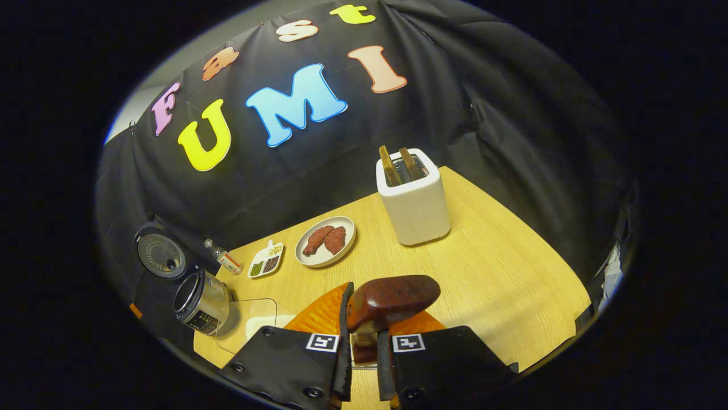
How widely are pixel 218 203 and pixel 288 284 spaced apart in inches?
23.01

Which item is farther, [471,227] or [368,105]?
[368,105]

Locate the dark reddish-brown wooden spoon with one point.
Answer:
[392, 296]

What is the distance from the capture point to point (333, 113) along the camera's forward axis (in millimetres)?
585

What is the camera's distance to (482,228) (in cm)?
33.3

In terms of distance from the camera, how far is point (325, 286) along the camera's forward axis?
377 millimetres

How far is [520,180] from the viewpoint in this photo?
20.20 inches

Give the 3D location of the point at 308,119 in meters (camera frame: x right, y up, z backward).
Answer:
(-0.211, 0.379, -0.579)

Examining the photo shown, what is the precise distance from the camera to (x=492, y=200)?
0.377m

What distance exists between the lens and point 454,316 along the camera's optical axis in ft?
0.699

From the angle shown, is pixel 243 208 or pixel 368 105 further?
pixel 243 208

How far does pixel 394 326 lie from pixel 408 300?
37 mm

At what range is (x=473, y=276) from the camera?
0.257 m

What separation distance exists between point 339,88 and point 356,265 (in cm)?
68.3

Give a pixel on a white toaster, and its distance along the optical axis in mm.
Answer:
(413, 205), 310 mm

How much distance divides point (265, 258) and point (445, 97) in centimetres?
99.3

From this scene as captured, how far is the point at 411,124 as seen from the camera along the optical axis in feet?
2.110

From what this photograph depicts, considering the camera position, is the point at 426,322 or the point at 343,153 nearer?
the point at 426,322

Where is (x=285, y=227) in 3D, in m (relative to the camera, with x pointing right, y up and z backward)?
(-0.350, -0.089, -0.748)
